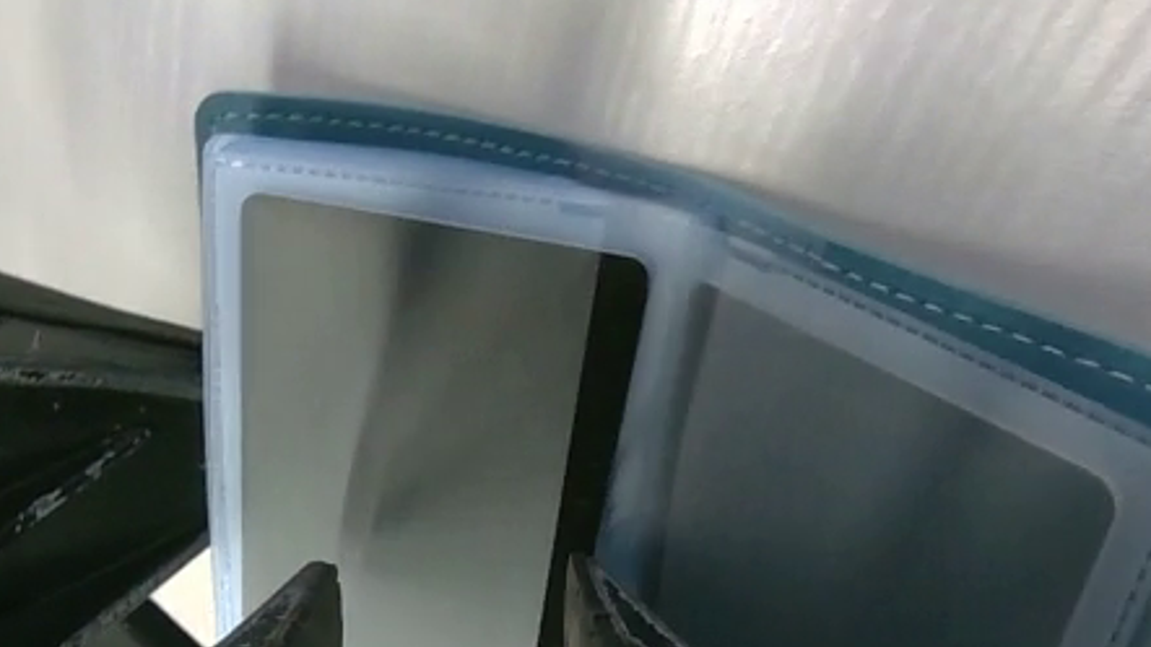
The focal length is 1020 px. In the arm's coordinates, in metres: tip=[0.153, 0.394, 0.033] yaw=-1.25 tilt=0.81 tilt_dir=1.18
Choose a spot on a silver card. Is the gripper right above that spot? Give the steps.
Silver card: at (414, 461)
Where the gripper would land: (475, 568)
Gap right in the picture ~ -0.008 m
Gap up in the picture ~ 0.016 m
Picture right, in the arm's axes = (cos(yaw), sin(yaw)) = (cos(-1.25), sin(-1.25)) = (0.315, -0.949)
Picture up, in the arm's axes = (-sin(yaw), cos(yaw)) = (0.949, 0.315)
Move = gap right * picture right + gap up * picture up = -0.008 * (0.315, -0.949) + 0.016 * (0.949, 0.315) = (0.013, 0.013) m
New position = tip + move = (0.153, 0.394) + (0.013, 0.013) = (0.166, 0.407) m
Distance to move = sqrt(0.013**2 + 0.013**2) = 0.018 m
Lined up (within 0.02 m)? 0.018 < 0.02, so yes
